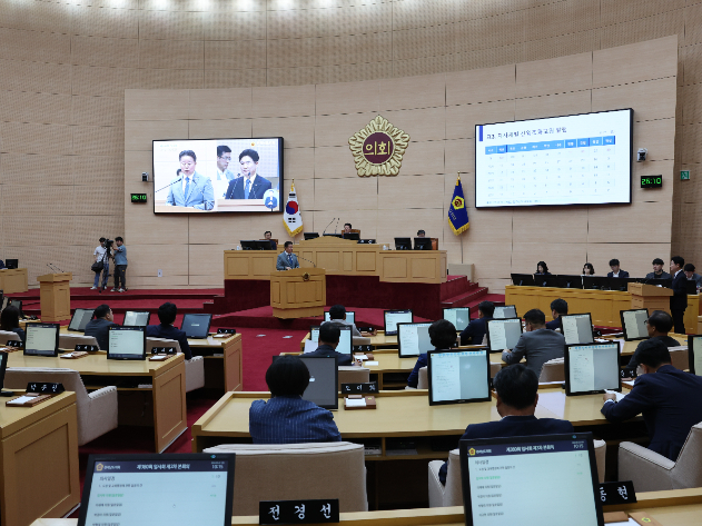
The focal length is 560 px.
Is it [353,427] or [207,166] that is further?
[207,166]

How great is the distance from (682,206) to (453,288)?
4.62 meters

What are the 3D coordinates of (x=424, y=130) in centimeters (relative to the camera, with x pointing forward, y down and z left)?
(1275, -300, -166)

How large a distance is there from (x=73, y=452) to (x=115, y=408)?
92 cm

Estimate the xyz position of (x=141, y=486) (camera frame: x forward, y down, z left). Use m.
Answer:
(1.53, 0.61, 0.57)

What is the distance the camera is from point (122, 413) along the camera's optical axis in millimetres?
5261

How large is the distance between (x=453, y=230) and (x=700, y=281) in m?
4.91

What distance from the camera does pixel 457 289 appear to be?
37.2ft

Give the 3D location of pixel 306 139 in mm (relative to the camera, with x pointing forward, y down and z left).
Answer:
(13497, -2957, 1065)

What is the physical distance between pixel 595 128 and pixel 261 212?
7.47m

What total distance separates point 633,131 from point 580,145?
94 cm

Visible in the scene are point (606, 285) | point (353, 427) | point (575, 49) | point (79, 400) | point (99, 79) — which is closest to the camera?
point (353, 427)

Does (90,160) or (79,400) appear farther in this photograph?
(90,160)

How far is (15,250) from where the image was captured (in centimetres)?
1344

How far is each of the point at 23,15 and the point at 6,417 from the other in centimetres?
1351

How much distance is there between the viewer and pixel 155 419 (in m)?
4.36

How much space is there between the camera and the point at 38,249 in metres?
13.6

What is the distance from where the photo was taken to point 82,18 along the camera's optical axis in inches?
540

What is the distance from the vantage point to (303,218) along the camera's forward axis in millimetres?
13592

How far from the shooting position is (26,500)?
121 inches

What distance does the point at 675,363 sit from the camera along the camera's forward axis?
14.6ft

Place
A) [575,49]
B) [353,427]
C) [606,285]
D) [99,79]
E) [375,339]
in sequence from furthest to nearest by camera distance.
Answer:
[99,79] → [575,49] → [606,285] → [375,339] → [353,427]

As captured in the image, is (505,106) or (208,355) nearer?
(208,355)
